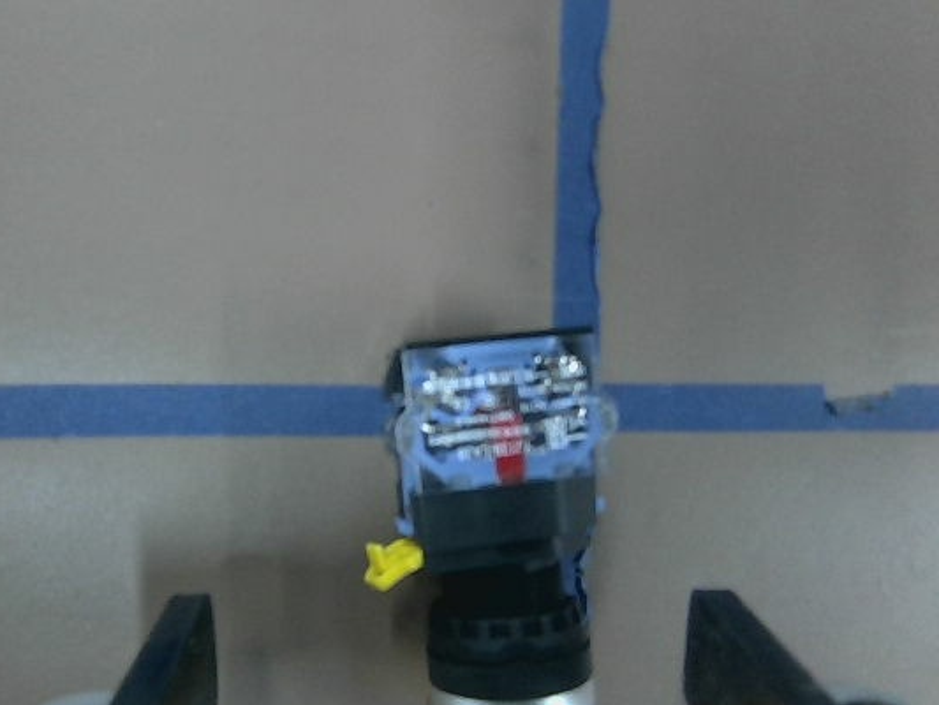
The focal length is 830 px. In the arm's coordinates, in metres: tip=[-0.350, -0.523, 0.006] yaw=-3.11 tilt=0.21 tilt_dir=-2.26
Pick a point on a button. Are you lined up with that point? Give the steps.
Button: pixel (508, 564)
Where the gripper would land: (448, 620)
Offset right in the picture ≈ 0.007 m
Offset up in the picture ≈ 0.016 m
Picture right, in the arm's axes = (cos(yaw), sin(yaw)) = (cos(-3.11), sin(-3.11)) = (-1.000, -0.032)
Picture up, in the arm's axes = (-sin(yaw), cos(yaw)) = (0.032, -1.000)
Move = offset right × picture right + offset up × picture up = 0.007 × (-1.000, -0.032) + 0.016 × (0.032, -1.000) = (-0.006, -0.016) m
Target = tip + move = (-0.350, -0.523) + (-0.006, -0.016) = (-0.356, -0.539) m
Distance to move = √((-0.006)² + (-0.016)²) = 0.017 m
Lined up (within 0.02 m)? 0.017 < 0.02, so yes
